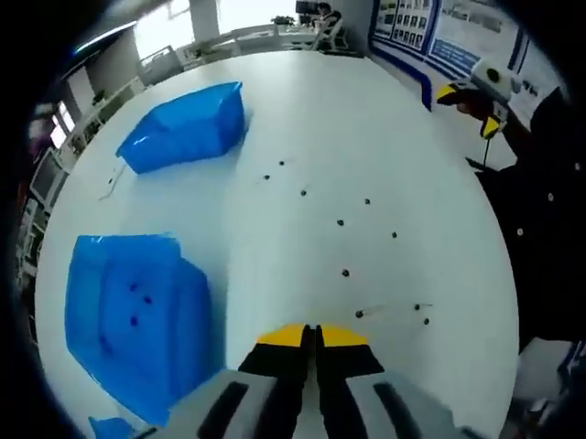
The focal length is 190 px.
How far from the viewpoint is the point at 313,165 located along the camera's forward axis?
0.598ft

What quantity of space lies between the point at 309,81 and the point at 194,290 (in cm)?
39.7

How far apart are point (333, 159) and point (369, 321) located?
6.10 inches

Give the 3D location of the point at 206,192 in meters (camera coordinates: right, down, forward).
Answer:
(-0.098, -0.044, 0.166)

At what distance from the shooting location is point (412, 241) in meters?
0.151

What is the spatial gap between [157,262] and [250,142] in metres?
0.169

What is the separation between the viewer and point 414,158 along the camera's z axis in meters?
0.199

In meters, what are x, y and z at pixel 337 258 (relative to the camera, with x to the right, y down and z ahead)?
(0.023, 0.015, 0.143)

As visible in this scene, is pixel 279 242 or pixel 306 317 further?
pixel 279 242

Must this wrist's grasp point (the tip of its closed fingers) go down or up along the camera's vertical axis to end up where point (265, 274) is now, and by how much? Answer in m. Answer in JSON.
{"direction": "up", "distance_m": 0.024}

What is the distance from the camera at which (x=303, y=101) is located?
0.807ft

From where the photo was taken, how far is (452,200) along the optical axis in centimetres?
17.5

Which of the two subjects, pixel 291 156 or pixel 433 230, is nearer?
pixel 433 230

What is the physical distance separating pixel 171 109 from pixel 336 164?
0.272m

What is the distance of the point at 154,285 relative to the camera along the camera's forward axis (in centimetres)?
8.2

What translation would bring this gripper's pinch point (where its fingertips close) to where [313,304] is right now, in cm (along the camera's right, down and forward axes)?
(0.7, -0.4, 0.5)

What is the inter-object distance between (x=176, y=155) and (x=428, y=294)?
29.2cm

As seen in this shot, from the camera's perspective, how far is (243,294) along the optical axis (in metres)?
0.130

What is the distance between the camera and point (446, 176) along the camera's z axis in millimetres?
192

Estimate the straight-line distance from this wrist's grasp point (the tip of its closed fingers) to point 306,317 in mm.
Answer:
5

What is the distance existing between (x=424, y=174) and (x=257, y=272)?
0.207 meters

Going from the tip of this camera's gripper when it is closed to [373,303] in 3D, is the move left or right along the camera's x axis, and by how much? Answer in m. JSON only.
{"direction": "right", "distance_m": 0.051}

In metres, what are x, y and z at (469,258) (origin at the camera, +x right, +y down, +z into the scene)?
(0.167, 0.021, 0.146)

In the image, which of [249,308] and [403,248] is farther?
[403,248]

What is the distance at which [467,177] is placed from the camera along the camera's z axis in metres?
0.198
